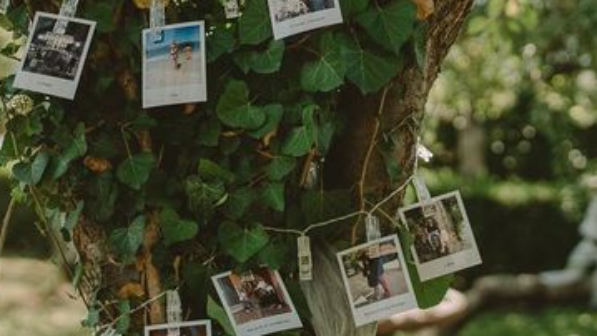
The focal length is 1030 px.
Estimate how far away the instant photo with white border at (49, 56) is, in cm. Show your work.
Edges: (67, 17), (43, 95)
Actual size ~ 14.7 cm
Apparent size = sqrt((67 - 43)**2 + (95 - 17)**2) = 82 px
Depth = focal length * actual size / apparent size = 1030 * 14.7 / 82 = 184.6 cm
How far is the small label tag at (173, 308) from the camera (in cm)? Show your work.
Edges: (172, 289), (174, 323)
Actual size ~ 6.5 cm
Apparent size = sqrt((174 - 172)**2 + (323 - 289)**2) = 34 px
Depth = focal length * actual size / apparent size = 1030 * 6.5 / 34 = 196.9 cm
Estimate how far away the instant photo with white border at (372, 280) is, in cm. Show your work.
Edges: (365, 242), (388, 319)
Actual size ~ 14.9 cm
Apparent size = sqrt((388 - 365)**2 + (319 - 242)**2) = 80 px
Depth = focal length * actual size / apparent size = 1030 * 14.9 / 80 = 191.8 cm
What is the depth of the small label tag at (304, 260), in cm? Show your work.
Edges: (303, 233), (305, 281)
Actual size ~ 9.0 cm
Apparent size = sqrt((305 - 303)**2 + (281 - 233)**2) = 48 px
Depth = focal length * actual size / apparent size = 1030 * 9.0 / 48 = 193.1 cm
